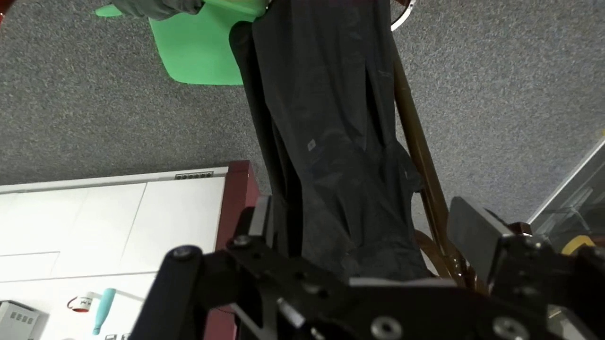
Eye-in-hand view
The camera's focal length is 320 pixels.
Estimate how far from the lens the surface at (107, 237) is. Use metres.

Approx. 2.19 m

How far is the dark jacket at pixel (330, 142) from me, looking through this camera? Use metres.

Approx. 0.41 m

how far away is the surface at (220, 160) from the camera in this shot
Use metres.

Approx. 2.50 m

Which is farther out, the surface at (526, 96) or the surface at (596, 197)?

The surface at (596, 197)

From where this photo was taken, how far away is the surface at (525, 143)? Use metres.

Approx. 2.45 m

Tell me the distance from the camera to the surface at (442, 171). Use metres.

Approx. 2.68 m

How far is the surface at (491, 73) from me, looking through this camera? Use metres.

Approx. 1.96 m

